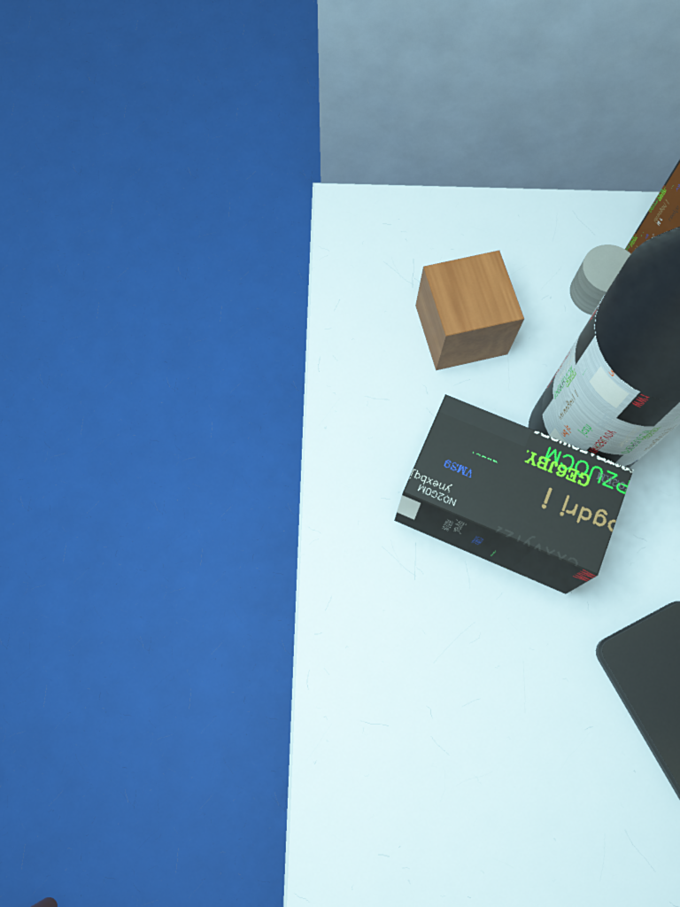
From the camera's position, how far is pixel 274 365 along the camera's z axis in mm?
1425

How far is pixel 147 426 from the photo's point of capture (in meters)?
1.38

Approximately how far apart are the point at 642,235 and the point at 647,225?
0.036 ft

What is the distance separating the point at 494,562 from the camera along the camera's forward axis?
52.4 centimetres

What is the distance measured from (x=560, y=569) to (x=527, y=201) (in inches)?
11.82

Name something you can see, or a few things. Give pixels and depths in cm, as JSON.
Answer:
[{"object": "cube", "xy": [467, 309], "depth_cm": 52.9}]

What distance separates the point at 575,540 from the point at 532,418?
112 mm

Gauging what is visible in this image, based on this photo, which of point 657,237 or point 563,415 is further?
point 563,415

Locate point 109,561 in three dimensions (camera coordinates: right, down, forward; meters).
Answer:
(-0.375, 0.175, 1.308)

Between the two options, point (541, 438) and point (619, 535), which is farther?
point (619, 535)

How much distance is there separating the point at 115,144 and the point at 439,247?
1.19 m

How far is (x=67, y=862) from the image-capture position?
3.818 ft

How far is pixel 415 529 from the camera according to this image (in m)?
0.53

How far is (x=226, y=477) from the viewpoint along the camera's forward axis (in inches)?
53.38

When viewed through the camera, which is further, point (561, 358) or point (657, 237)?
point (561, 358)

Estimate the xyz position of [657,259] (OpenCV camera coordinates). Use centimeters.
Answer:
(14.3, -8.7, 36.3)

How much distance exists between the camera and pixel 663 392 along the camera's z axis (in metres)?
0.40

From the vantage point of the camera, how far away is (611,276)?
0.56 meters
